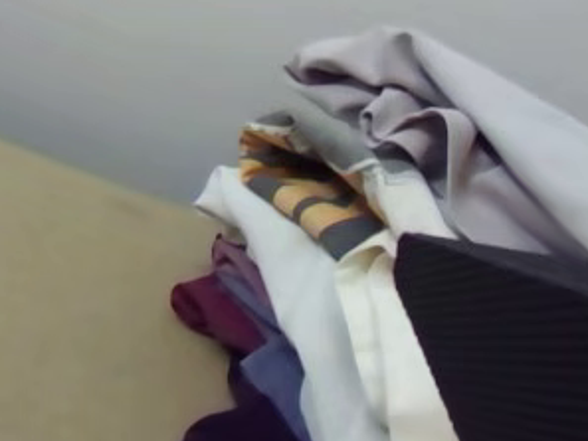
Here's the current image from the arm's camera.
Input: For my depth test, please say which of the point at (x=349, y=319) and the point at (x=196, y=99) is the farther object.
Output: The point at (x=196, y=99)
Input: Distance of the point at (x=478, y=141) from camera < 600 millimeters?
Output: Yes
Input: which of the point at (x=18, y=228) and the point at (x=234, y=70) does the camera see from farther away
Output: The point at (x=234, y=70)
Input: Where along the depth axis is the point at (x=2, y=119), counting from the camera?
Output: About 583 millimeters
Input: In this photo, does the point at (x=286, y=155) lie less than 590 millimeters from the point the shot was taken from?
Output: Yes
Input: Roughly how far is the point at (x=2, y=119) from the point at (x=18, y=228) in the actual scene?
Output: About 211 millimeters
